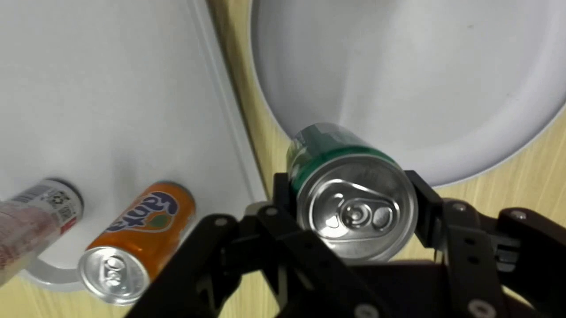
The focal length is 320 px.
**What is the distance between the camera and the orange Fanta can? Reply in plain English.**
Somewhere near 26.2 centimeters.

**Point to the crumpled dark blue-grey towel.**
I'd need a view that shows the crumpled dark blue-grey towel, and this one doesn't.

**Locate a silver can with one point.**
[42, 216]

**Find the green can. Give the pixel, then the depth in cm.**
[353, 216], 14.1 centimeters

